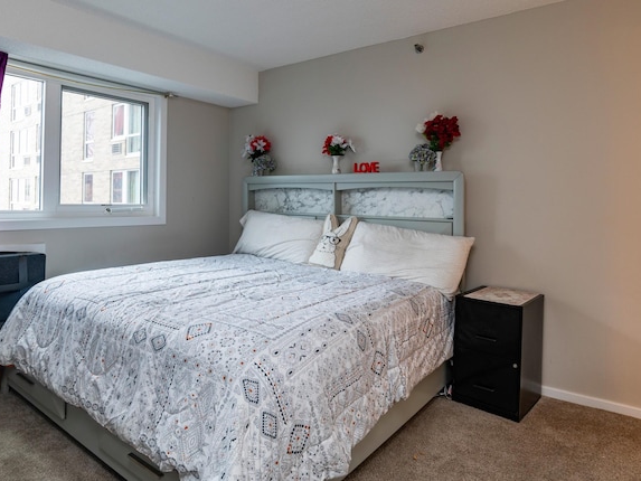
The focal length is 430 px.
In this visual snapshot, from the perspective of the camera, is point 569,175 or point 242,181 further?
point 242,181

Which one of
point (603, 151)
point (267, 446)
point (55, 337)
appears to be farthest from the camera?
point (603, 151)

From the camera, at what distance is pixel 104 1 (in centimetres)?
261

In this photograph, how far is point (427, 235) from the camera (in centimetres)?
289

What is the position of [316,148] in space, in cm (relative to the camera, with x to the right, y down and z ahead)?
(-4, -80, 375)

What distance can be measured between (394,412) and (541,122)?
195 cm

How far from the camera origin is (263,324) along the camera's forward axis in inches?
66.7

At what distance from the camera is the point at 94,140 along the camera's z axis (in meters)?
3.41

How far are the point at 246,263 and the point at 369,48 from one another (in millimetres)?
1921

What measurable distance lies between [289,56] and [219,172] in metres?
1.32

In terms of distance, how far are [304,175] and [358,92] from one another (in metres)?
0.82

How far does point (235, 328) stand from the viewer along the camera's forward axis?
5.40ft

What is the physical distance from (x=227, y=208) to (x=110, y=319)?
261 centimetres

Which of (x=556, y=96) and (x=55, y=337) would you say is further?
(x=556, y=96)

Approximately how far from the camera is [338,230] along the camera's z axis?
3274mm

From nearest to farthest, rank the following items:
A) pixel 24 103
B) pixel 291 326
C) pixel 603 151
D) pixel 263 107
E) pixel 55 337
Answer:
pixel 291 326
pixel 55 337
pixel 603 151
pixel 24 103
pixel 263 107

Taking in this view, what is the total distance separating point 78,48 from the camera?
8.95 ft

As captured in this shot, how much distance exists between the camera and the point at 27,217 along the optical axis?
9.89 feet

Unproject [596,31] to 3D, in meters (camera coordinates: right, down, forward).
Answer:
(1.59, -1.20, 2.53)

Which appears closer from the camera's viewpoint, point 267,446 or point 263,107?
point 267,446

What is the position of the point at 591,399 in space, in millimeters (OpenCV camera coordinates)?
(1603, 945, 2602)

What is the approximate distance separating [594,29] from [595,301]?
5.17ft

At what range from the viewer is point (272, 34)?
3.14 meters
